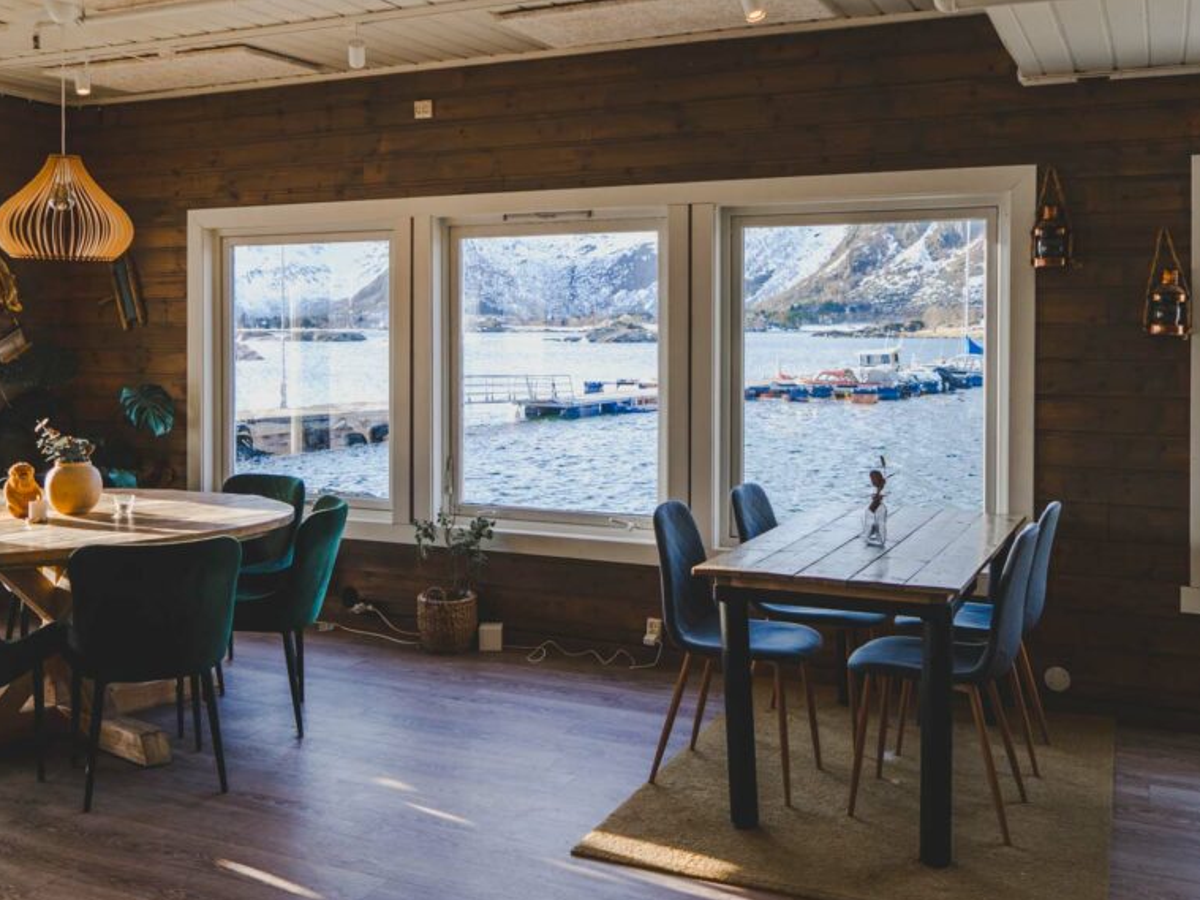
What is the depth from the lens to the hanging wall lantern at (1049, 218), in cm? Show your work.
Opposite edges: (1049, 167), (1052, 270)
Actual size across the line of sight ≈ 38.9 cm
Size in the image = √((1052 - 1049)² + (270 - 167)²) = 103 px
Focal length ≈ 1310 px
Depth = focal length × actual size / size in the image = 1310 × 38.9 / 103 = 494.7 cm
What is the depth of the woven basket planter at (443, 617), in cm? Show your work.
Opposite edges: (446, 590), (446, 654)
Actual size across the line of sight ≈ 29.3 cm
Size in the image = 654 - 590 = 64 px
Depth = focal length × actual size / size in the image = 1310 × 29.3 / 64 = 599.7 cm
